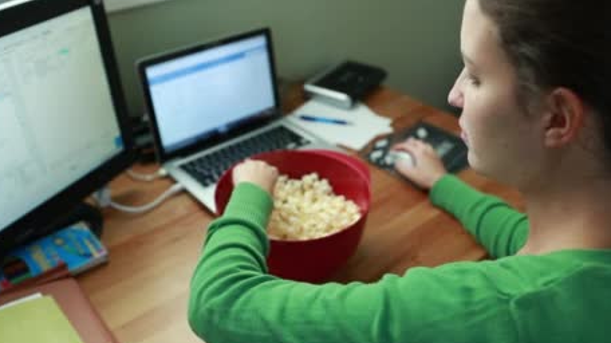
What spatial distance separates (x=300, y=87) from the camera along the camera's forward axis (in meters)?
1.42

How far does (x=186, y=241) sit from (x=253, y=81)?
1.34 feet

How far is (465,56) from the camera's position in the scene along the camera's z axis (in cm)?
62

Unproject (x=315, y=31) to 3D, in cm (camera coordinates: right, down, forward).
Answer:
(3, -37, 149)

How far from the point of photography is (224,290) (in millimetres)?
656

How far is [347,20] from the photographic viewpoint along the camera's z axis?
1.56 meters

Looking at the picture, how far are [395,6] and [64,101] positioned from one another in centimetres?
109

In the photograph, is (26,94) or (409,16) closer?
(26,94)

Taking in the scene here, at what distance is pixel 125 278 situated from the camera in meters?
0.87

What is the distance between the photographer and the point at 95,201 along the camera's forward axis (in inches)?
40.5

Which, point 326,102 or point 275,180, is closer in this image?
point 275,180

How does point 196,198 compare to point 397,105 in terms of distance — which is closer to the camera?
point 196,198

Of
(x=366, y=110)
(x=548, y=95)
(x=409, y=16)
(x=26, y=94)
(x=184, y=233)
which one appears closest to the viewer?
(x=548, y=95)

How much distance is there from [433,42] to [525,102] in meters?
1.35

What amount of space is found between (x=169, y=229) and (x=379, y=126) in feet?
1.73

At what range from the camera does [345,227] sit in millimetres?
828

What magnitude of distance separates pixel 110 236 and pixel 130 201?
0.10m

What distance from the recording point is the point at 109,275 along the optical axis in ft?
2.87

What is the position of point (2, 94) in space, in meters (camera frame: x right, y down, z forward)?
(-0.42, -0.11, 0.77)

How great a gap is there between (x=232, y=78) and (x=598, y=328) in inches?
31.9

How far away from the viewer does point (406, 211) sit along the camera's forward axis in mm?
1009

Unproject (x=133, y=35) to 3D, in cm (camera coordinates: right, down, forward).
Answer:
(-35, -28, 115)

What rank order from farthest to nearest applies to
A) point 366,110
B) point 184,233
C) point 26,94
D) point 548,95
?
point 366,110 > point 184,233 > point 26,94 > point 548,95
